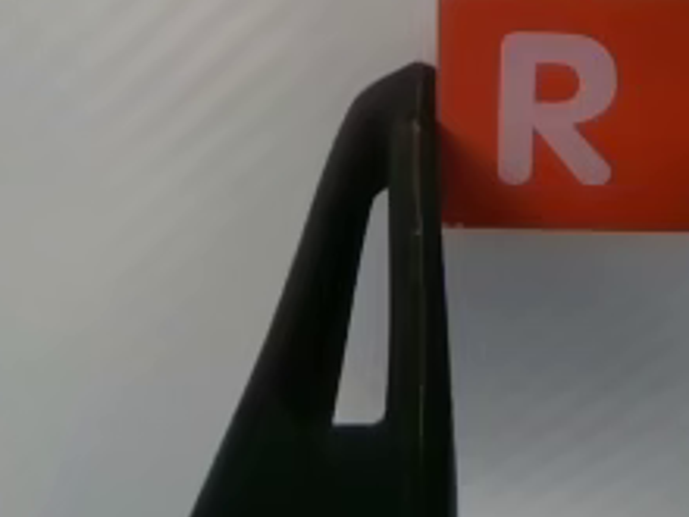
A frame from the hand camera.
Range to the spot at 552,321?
Roughly 150 mm.
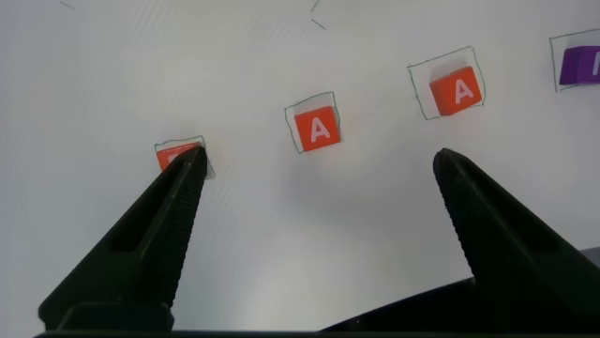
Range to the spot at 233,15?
Roughly 229 mm.
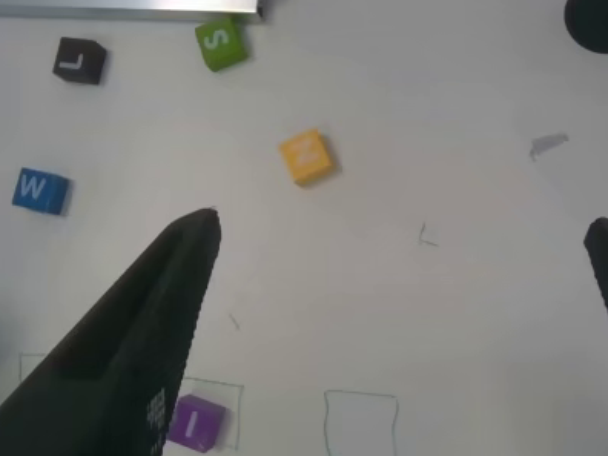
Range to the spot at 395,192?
Roughly 349 mm.
